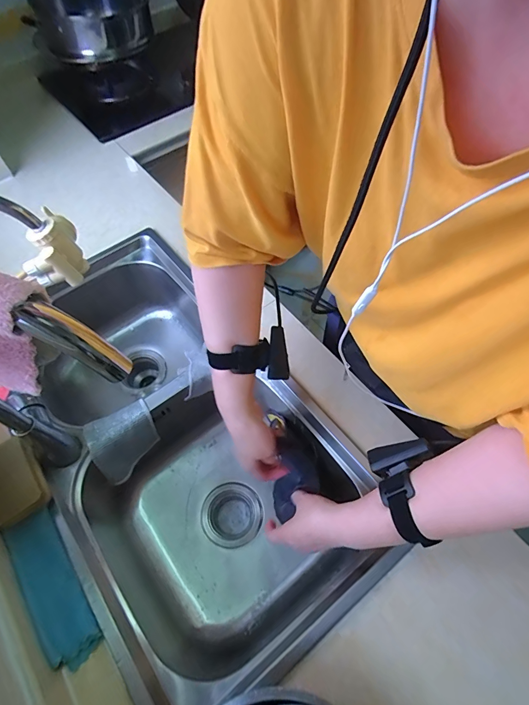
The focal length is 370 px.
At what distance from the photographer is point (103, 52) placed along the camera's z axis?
91.7 centimetres

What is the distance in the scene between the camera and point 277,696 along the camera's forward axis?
34.7 centimetres

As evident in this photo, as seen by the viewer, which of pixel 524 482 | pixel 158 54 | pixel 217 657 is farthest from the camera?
pixel 158 54

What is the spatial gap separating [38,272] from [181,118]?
646 mm

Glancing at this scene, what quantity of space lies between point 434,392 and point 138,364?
2.195ft

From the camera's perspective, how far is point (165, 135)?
0.94 metres

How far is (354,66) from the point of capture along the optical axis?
223 mm

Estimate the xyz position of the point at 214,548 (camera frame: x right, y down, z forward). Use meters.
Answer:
(-0.088, 0.348, 0.628)

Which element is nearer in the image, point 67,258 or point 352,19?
point 352,19

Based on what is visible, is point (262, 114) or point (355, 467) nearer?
point (262, 114)

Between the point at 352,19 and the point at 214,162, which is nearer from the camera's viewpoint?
the point at 352,19

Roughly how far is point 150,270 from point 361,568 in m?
0.65

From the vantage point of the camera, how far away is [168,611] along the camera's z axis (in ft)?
1.86

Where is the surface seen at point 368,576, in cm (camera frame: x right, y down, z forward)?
(13.0, 28.2, 44.6)

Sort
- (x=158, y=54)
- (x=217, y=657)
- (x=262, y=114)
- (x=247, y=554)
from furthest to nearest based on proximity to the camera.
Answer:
1. (x=158, y=54)
2. (x=247, y=554)
3. (x=217, y=657)
4. (x=262, y=114)

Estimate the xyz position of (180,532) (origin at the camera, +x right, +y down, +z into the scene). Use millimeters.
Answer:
(-151, 325, 640)

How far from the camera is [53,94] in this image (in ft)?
3.69

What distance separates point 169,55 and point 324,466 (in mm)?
1173

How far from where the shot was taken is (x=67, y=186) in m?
0.85

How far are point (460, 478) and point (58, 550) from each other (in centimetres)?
48.7

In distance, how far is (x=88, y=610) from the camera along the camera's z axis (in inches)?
16.80

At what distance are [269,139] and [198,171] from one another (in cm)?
9.1

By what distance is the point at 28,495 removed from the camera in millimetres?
467
